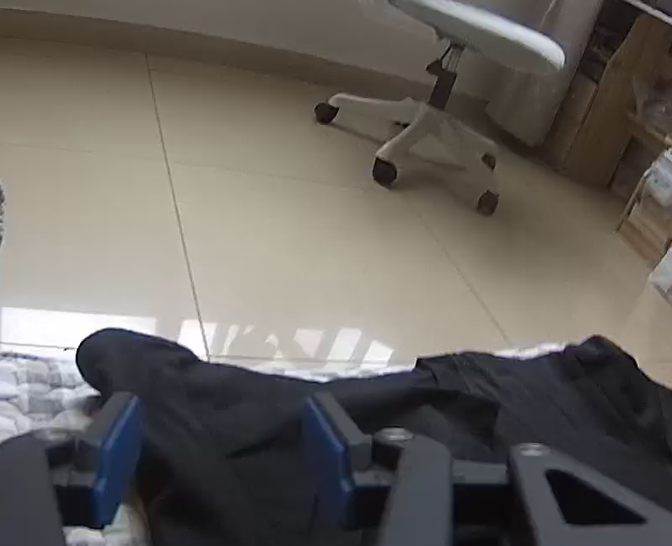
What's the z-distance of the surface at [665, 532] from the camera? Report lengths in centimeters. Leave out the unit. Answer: 7.1
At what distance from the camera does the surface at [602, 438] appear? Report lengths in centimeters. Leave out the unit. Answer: 35.7
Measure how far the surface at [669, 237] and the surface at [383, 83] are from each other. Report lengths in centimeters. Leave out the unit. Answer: 115.1
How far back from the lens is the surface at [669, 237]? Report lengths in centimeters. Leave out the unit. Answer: 181.0
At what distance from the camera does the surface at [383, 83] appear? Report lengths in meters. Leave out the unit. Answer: 2.253
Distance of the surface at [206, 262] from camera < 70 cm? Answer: no
